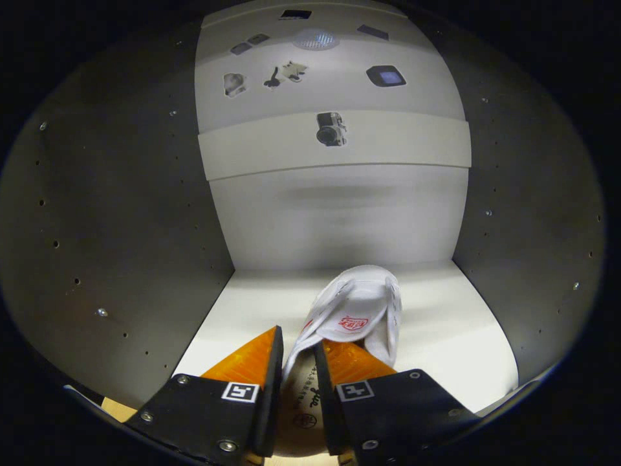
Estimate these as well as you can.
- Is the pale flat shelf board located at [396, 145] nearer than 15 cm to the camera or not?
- No
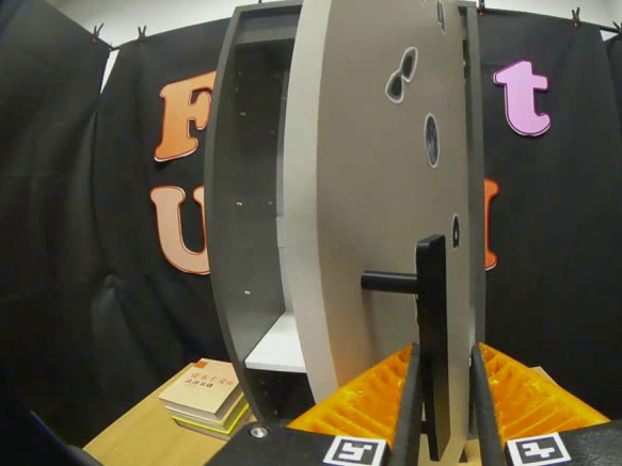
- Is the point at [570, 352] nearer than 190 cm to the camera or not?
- Yes
